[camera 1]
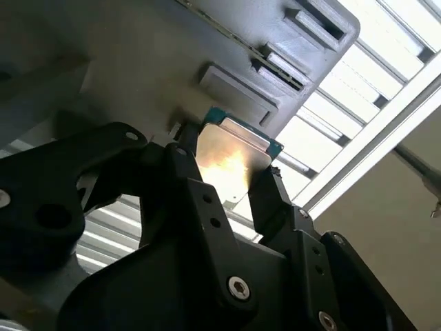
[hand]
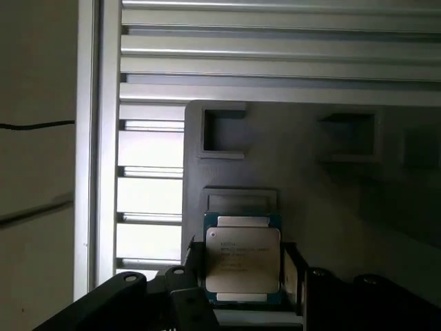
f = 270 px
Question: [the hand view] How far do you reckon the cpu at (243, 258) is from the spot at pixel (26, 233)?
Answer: 1.215m

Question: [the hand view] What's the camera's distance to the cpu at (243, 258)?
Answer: 0.154m

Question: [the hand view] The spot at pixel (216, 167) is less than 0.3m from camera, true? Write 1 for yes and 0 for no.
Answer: 1

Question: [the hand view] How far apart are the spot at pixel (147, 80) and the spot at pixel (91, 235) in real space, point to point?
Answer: 0.141m

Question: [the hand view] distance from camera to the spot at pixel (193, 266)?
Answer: 0.129m

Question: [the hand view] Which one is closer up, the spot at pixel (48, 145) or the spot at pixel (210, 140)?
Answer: the spot at pixel (210, 140)

